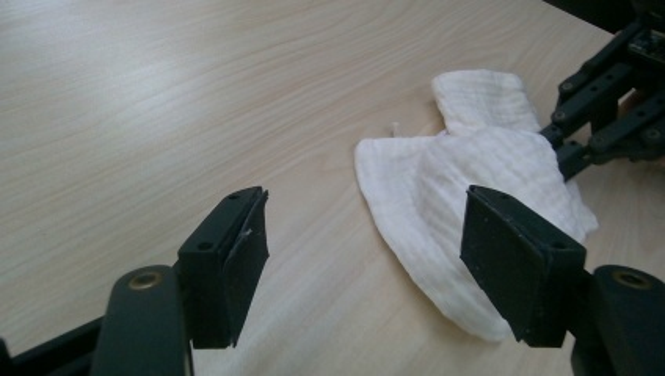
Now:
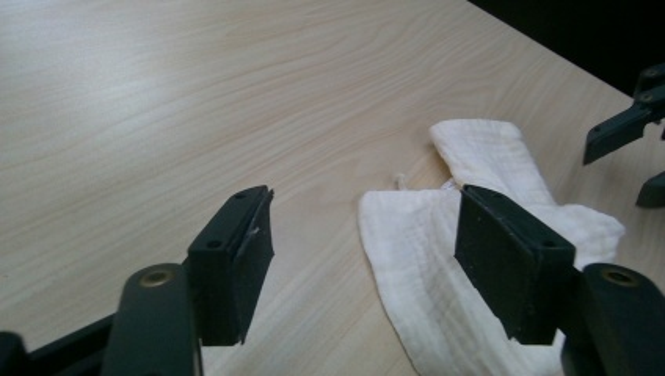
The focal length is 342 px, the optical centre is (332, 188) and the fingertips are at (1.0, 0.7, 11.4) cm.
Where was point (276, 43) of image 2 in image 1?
[284, 23]
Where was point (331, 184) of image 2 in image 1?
[335, 147]
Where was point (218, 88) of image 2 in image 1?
[228, 67]
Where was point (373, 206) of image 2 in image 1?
[369, 152]
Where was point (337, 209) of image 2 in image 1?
[343, 172]
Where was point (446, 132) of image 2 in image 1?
[445, 85]
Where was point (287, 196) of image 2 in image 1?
[293, 163]
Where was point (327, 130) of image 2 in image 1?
[332, 100]
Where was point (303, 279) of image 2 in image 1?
[307, 235]
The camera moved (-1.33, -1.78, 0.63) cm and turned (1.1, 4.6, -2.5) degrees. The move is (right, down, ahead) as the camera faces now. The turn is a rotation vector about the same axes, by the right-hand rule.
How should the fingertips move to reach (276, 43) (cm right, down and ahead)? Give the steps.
Same point in image 1: (284, 23)
Lens distortion: small
Without the rotation = (284, 23) rotated by (-1.1, -4.6, 2.5) degrees = (263, 26)
Disparity in y = 26 − 43 = -17 px
Pixels from centre = 26 − 188 = -162 px
Depth = (focal length × move down − pixels from centre × move ahead) ÷ disparity = (342 × (-1.78) − (-162) × 0.63) ÷ (-17) = (-608.76 − (-102.06)) ÷ (-17) = -506.7 ÷ (-17) = 29.8 cm
Right of the camera ≈ -4.9 cm
Down from the camera ≈ -12.8 cm
Offset = (right, down, depth) − fingertips = (-4.9, -12.8, 29.8) − (1.0, 0.7, 11.4) = (-5.9, -13.5, 18.4) cm
Would the fingertips close on that exact spot? no
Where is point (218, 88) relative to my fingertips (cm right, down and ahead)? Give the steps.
Same point in image 1: (228, 67)
Lens distortion: small
Without the rotation = (228, 67) rotated by (-1.1, -4.6, 2.5) degrees = (203, 66)
Disparity in y = 66 − 88 = -22 px
Pixels from centre = 66 − 188 = -122 px
Depth = (focal length × move down − pixels from centre × move ahead) ÷ disparity = (342 × (-1.78) − (-122) × 0.63) ÷ (-22) = (-608.76 − (-76.86)) ÷ (-22) = -531.9 ÷ (-22) = 24.2 cm
Right of the camera = (x − centre x) × depth ÷ focal length = (218 − 332) × 24.2 ÷ 342 = -8.1 cm
Down from the camera = (y − centre y) × depth ÷ focal length = (88 − 188) × 24.2 ÷ 342 = -7.1 cm
Offset = (right, down, depth) − fingertips = (-8.1, -7.1, 24.2) − (1.0, 0.7, 11.4) = (-9.1, -7.8, 12.8) cm
Would the fingertips close on that exact spot? no
